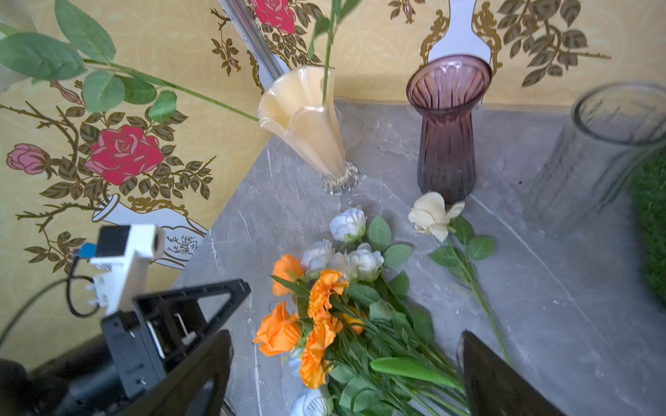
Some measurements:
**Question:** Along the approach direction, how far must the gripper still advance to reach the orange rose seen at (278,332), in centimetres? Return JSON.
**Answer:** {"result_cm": 14.2}

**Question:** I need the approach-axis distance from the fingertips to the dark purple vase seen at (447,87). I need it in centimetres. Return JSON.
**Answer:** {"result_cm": 29.8}

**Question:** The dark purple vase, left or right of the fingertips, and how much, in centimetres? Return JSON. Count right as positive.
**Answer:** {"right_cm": 14.5}

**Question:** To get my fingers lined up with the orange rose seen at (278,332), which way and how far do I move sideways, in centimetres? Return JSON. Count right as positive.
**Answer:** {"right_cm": -8.2}

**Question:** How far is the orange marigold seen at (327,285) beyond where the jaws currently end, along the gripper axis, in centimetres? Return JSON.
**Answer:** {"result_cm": 18.3}

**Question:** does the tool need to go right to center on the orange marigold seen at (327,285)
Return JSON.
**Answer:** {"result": false}

